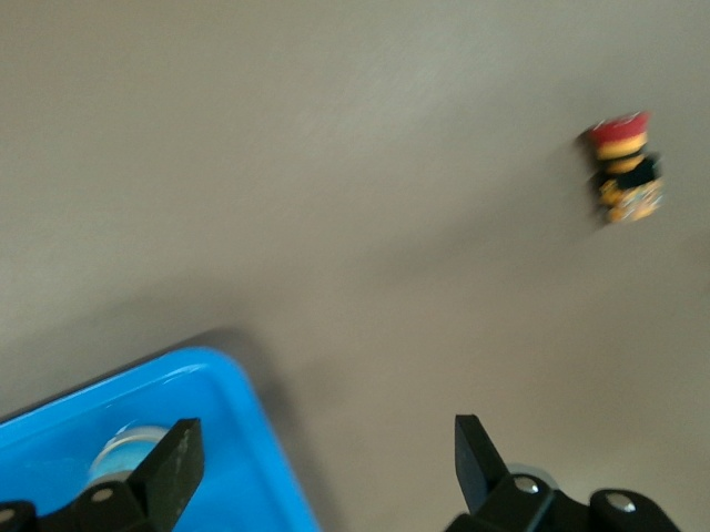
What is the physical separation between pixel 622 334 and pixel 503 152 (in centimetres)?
19.8

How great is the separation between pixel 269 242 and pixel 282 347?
0.080 metres

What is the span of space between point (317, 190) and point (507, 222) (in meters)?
0.153

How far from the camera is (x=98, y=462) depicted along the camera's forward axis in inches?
11.56

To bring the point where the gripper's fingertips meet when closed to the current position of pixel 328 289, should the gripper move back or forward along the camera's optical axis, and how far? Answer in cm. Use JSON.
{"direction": "forward", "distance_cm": 15.9}

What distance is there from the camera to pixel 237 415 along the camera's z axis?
291 mm

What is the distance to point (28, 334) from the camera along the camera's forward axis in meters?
0.288

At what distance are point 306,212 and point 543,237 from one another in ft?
0.633

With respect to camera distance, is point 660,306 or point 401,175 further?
point 660,306

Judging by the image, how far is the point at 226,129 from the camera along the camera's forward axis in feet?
0.962

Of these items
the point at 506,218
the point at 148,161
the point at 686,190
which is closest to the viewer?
the point at 148,161

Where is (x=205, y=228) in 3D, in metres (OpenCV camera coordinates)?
(-0.106, -0.027, 0.300)

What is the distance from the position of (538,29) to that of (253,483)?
413 millimetres

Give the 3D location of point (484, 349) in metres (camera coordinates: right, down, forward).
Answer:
(0.105, 0.068, 0.355)

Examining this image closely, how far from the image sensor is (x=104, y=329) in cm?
29.7

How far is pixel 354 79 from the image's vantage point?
11.99 inches

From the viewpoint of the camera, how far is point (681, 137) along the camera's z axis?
36.2 centimetres

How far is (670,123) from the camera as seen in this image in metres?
0.358

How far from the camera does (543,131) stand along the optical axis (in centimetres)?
33.7

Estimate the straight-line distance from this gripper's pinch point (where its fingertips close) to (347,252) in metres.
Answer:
0.173

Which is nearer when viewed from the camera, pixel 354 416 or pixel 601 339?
pixel 354 416

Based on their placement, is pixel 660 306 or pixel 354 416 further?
pixel 660 306

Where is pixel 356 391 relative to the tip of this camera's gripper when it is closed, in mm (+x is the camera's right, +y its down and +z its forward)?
(10, 38, 175)

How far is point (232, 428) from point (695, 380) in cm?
42.1

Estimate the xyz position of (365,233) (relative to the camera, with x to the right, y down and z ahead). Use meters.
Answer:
(0.006, -0.026, 0.322)

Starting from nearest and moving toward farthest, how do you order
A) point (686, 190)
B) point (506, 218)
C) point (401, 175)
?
point (401, 175) → point (506, 218) → point (686, 190)

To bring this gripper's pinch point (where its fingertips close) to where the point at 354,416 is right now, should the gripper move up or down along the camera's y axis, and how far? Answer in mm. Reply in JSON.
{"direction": "down", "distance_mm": 59}
